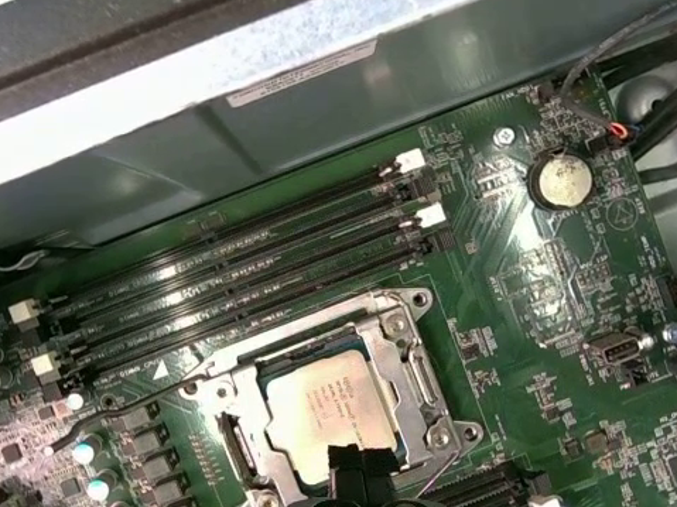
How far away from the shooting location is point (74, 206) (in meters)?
0.151

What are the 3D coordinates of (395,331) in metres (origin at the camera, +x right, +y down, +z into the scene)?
(0.021, 0.029, 0.209)

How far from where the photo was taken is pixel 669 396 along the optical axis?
0.219 m

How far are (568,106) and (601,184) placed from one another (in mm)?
32

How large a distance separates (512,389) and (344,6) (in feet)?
0.609

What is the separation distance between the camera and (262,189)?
0.211 metres

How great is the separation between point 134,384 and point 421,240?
123mm

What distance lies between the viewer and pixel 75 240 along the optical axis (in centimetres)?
19.7

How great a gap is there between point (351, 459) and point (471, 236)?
0.103m

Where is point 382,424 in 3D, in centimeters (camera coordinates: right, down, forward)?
(1.6, 6.4, 20.8)

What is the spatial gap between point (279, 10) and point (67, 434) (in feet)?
0.666

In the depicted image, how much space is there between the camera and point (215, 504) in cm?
21.5

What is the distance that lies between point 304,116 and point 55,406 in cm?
15.5

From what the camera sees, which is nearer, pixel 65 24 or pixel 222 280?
pixel 65 24

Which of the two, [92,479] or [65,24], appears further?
[92,479]

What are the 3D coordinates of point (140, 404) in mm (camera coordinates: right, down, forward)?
(-76, 58, 211)

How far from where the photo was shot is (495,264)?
21.5 cm

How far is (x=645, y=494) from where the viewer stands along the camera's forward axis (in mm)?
220

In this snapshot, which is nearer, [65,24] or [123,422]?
[65,24]

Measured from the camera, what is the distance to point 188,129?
0.367 ft

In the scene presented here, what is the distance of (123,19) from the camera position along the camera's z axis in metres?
0.062
